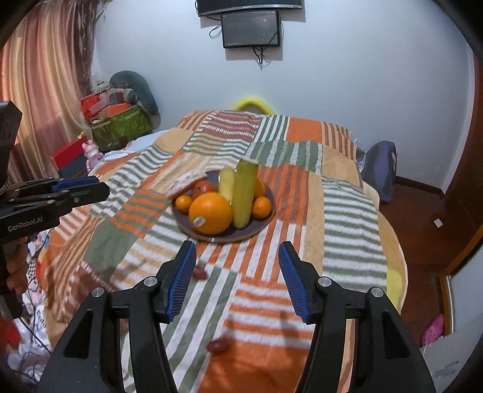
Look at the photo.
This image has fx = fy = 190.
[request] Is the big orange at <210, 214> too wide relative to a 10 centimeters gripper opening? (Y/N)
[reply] N
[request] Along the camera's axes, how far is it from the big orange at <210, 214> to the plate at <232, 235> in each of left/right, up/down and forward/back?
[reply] right by 3.0 centimeters, then down by 3.5 centimeters, then forward by 3.0 centimeters
